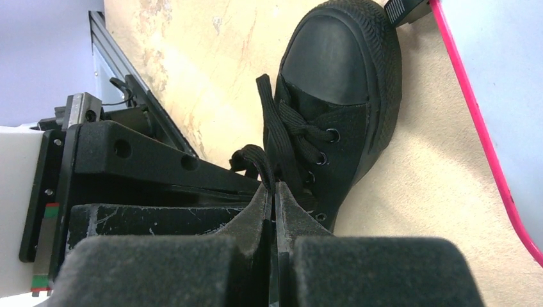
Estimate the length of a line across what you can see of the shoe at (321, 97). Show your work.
Real size: about 8.5 cm
Edge pixels: (279, 70), (390, 140)
Size in pixels = sqrt((390 - 279)^2 + (140 - 70)^2) = 131 px
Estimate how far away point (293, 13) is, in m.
0.209
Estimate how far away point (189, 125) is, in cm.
38.3
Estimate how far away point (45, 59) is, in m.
0.557
